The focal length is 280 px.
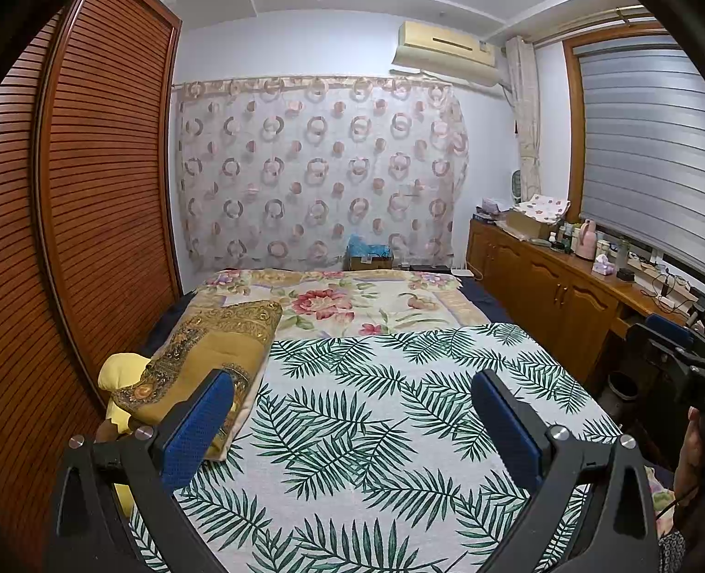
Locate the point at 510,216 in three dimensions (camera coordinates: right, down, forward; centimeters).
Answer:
(110.6, -49.5, 175.0)

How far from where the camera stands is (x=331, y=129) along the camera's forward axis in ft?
6.19

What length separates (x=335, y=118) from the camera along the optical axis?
6.070 feet

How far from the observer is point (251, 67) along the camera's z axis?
5.258ft

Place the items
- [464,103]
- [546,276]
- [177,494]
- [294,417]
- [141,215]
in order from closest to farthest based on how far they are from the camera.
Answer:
[177,494] → [294,417] → [141,215] → [546,276] → [464,103]

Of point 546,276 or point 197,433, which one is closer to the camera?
point 197,433

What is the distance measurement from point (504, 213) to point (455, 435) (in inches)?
77.66

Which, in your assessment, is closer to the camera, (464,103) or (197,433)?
(197,433)

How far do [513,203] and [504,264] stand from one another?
2.306 feet

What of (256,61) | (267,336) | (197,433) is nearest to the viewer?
(197,433)

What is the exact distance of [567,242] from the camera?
1457 millimetres

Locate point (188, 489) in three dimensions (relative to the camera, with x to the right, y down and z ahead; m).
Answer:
(-0.179, 0.219, 0.213)

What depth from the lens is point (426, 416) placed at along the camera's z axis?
0.35m

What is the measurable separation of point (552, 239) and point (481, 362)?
156.5cm

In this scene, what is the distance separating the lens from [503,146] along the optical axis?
1.98m

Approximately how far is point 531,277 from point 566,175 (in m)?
0.82

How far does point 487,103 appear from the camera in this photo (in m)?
1.82

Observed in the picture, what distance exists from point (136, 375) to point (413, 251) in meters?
2.10

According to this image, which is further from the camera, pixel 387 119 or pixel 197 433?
pixel 387 119

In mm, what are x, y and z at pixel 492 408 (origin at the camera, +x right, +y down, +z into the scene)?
(52, 44, 90)

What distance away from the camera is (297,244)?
7.187 ft

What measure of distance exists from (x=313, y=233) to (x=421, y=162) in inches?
39.61

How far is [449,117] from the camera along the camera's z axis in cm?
186.7
